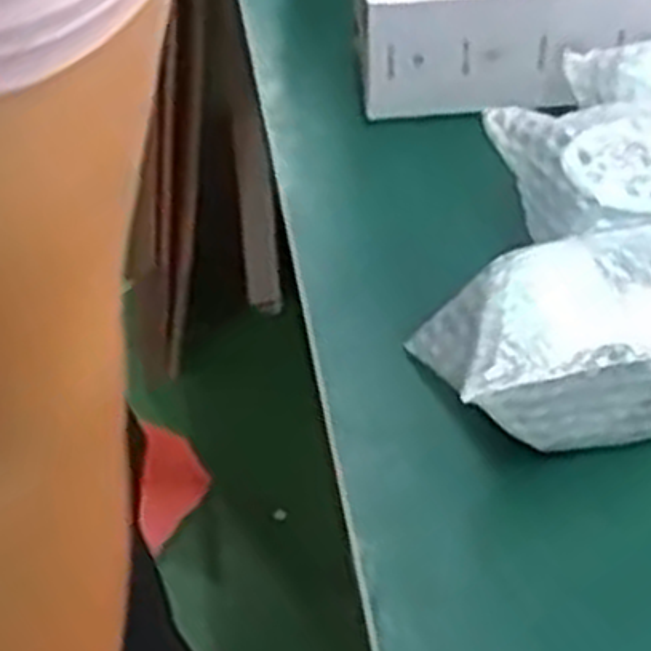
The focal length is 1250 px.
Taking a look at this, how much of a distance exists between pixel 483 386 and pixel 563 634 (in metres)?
0.17

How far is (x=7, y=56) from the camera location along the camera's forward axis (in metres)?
0.24

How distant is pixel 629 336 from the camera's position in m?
0.46

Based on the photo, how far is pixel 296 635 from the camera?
1391mm

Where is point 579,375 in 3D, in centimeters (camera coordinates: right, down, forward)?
(9.2, 1.8, 45.1)

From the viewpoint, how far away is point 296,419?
1.38 meters

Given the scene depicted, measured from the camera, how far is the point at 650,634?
0.54 metres

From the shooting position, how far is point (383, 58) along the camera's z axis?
0.64 meters

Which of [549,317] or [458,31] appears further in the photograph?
[458,31]

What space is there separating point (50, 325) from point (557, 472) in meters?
0.31

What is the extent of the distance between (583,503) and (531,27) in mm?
246

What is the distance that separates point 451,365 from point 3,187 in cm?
26.6

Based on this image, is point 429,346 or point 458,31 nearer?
point 429,346

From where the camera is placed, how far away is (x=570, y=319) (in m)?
0.46

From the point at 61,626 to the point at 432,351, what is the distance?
229 millimetres

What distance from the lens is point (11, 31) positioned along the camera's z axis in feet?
0.77

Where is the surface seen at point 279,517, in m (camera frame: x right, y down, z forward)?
(-0.052, 0.216, 1.394)

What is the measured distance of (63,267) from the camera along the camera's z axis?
28.7cm

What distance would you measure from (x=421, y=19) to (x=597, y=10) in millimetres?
87

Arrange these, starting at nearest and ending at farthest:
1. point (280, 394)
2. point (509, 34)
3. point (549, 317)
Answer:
point (549, 317), point (509, 34), point (280, 394)

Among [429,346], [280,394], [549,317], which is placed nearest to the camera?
[549,317]

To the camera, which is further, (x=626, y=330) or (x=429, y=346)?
(x=429, y=346)

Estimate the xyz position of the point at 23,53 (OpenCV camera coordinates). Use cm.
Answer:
(-5.7, -5.2, 23.9)
